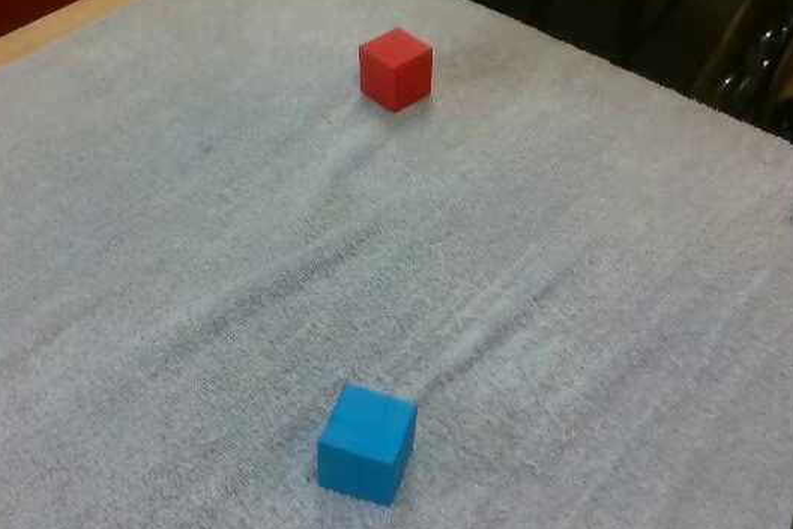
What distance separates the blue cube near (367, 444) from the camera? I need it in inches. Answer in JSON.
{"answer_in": 16.3}
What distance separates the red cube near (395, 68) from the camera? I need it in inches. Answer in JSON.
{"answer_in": 23.8}
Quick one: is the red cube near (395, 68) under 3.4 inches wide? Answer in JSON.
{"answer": true}
